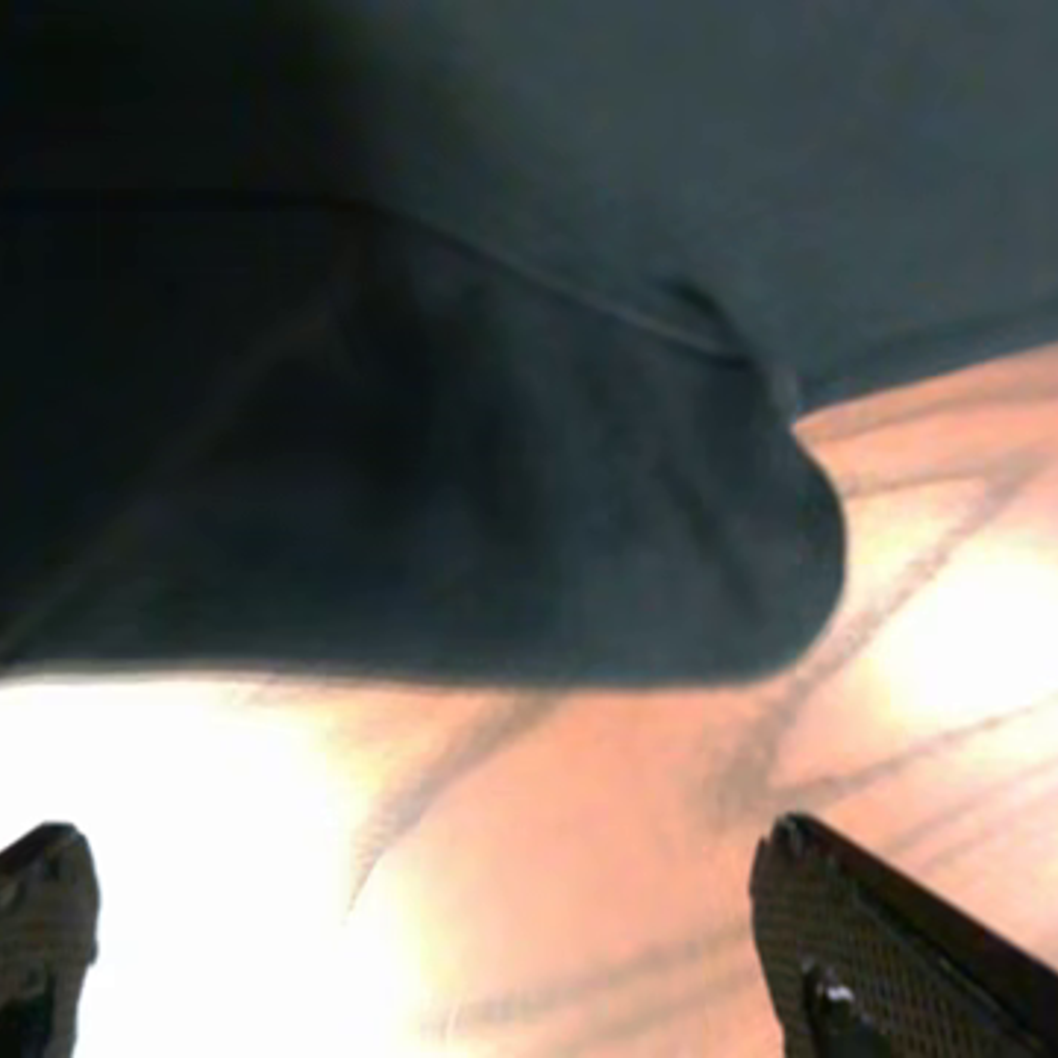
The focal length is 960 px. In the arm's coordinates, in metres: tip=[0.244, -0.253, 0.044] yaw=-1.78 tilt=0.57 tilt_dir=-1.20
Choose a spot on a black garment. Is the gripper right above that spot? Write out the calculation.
Black garment: pixel (104, 333)
Where the gripper would land: (250, 705)
Offset right in the image ≈ -0.019 m
Offset up in the image ≈ 0.054 m
Image right, in the arm's axes = (cos(yaw), sin(yaw)) = (cos(-1.78), sin(-1.78)) = (-0.208, -0.978)
Image up, in the arm's axes = (-sin(yaw), cos(yaw)) = (0.978, -0.208)
Move = offset right × image right + offset up × image up = -0.019 × (-0.208, -0.978) + 0.054 × (0.978, -0.208) = (0.057, 0.007) m
New position = tip + move = (0.244, -0.253) + (0.057, 0.007) = (0.301, -0.246) m
Length of the move = √(0.057² + 0.007²) = 0.057 m
Lined up (within 0.02 m)? 0.057 ≥ 0.02, so no
